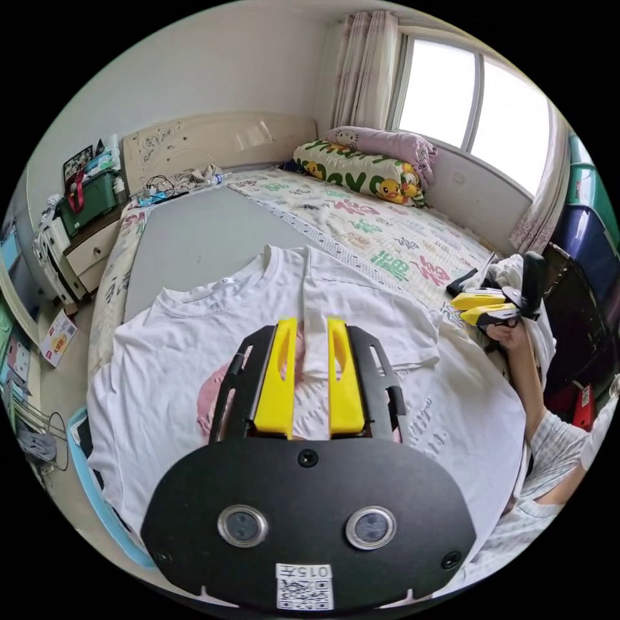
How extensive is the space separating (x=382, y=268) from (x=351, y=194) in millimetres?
762

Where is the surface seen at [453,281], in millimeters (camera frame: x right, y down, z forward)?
(417, -101, 437)

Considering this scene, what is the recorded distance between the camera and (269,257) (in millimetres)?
364

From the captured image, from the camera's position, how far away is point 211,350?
0.777 ft

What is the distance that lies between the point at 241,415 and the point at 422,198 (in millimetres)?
1588

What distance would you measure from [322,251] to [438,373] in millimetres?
365

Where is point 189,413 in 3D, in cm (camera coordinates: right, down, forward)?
(-15.8, 12.4, 18.0)

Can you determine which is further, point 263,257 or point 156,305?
point 263,257

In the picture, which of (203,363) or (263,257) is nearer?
(203,363)

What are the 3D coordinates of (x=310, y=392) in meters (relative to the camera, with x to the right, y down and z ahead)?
(-0.003, 0.097, 0.219)

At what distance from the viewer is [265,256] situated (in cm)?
37.4

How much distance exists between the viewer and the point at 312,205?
679 mm

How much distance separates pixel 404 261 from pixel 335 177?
100.0 centimetres

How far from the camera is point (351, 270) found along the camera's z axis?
0.364 meters

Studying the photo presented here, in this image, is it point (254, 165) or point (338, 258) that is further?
point (254, 165)

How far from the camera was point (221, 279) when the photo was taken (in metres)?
0.317

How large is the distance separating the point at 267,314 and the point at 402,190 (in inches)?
47.80

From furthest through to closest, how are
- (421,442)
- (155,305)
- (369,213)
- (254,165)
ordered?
(254,165)
(369,213)
(155,305)
(421,442)

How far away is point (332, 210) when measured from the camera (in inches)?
26.08

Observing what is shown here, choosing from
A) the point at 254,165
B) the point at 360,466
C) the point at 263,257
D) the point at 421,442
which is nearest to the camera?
the point at 360,466

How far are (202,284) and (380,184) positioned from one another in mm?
1134

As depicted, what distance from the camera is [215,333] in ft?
0.834

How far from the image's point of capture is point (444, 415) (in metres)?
0.202
